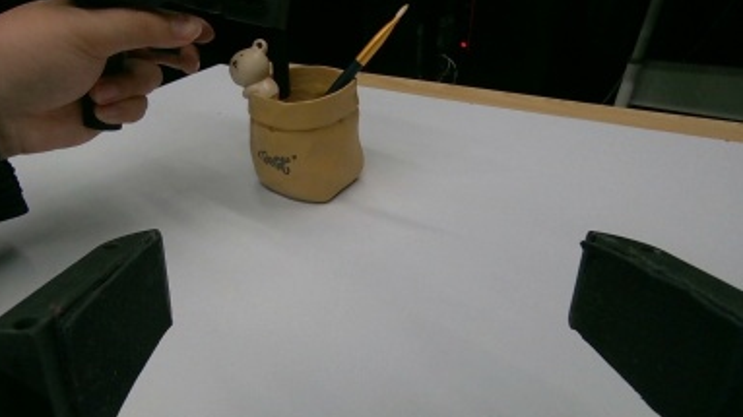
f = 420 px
Operator: Let's figure out how wide the tan pouch-shaped cup is. Use meters.
Robot: 0.075
